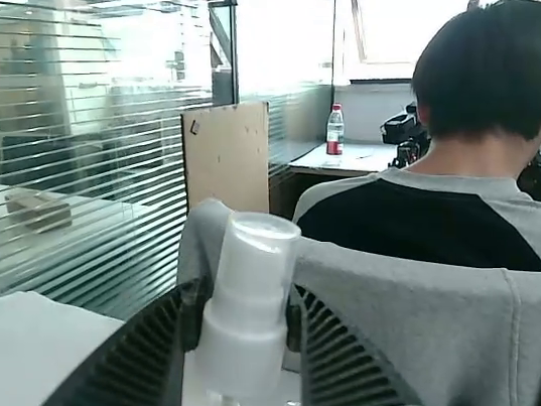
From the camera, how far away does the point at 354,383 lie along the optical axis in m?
0.088

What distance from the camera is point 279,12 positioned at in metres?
1.666

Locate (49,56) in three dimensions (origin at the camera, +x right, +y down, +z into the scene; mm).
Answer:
(-443, -293, 915)

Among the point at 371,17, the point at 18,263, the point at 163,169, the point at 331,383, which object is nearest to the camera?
the point at 331,383

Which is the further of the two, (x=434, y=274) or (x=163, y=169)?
(x=163, y=169)

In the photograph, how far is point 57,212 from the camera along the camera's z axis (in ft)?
3.177

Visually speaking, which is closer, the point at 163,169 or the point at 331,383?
the point at 331,383

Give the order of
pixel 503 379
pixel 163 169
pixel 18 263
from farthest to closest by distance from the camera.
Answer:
pixel 163 169
pixel 18 263
pixel 503 379

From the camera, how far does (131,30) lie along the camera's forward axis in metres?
1.091

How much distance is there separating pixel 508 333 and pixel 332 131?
67.64 inches

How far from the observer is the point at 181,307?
114mm

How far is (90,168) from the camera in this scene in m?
1.030

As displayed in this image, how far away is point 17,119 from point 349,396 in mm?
952

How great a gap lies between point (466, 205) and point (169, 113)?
2.893 feet

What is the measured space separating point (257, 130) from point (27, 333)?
0.964m

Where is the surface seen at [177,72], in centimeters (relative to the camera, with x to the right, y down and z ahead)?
(-25.5, -36.0, 125.8)

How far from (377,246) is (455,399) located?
19.8 cm

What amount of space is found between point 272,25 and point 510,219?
1.278 meters

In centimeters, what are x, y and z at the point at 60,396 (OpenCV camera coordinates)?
(-3.8, 3.5, 8.1)

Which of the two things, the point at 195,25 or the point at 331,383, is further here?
the point at 195,25

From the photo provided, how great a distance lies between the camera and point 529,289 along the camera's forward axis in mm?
440

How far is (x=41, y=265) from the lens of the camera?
94.2 centimetres

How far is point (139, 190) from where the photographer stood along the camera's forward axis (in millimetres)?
1162
